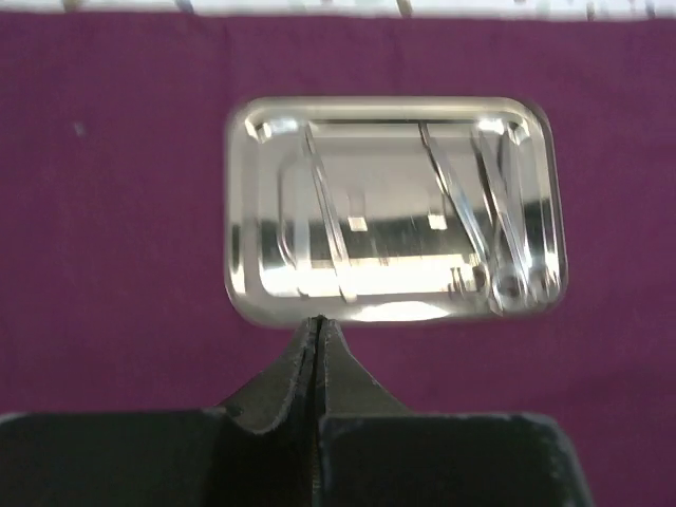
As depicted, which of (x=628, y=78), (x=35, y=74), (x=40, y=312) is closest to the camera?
(x=40, y=312)

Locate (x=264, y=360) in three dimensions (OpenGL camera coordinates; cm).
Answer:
(-5.5, -7.1, -28.1)

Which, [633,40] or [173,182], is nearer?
[173,182]

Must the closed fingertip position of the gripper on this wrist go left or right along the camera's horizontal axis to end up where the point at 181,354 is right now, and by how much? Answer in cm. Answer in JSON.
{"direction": "left", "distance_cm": 10.2}

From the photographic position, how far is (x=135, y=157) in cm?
29.3

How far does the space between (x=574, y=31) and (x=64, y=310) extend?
44.7cm

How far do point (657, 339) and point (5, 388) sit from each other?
0.46 meters

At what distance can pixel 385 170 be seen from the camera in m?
0.31

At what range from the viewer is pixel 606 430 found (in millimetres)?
297

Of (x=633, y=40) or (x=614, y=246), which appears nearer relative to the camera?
(x=614, y=246)

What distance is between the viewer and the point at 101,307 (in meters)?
0.28

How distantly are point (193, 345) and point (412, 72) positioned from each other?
261 mm

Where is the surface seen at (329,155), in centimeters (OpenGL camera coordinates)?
(-1.2, 7.5, -30.5)

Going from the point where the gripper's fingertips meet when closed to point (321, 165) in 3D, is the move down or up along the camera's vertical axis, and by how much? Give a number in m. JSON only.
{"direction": "up", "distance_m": 0.092}

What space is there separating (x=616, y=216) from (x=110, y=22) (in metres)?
0.42

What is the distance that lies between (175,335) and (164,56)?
207 mm

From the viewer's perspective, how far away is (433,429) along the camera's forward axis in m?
0.03

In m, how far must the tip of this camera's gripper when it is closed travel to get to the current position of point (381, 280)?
0.15

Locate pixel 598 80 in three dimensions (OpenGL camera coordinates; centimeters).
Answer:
(21.0, 14.6, -33.7)

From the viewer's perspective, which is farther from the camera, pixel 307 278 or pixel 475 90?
pixel 475 90

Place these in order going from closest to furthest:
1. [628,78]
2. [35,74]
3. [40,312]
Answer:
[40,312], [35,74], [628,78]

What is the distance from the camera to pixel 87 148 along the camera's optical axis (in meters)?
0.29

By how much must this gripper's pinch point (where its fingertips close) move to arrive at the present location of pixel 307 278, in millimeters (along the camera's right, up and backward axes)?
(-18, 9, -141)

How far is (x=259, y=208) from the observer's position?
294 mm

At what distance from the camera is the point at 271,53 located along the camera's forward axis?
12.34 inches

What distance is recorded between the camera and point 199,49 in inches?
12.17

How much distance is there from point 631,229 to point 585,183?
51 millimetres
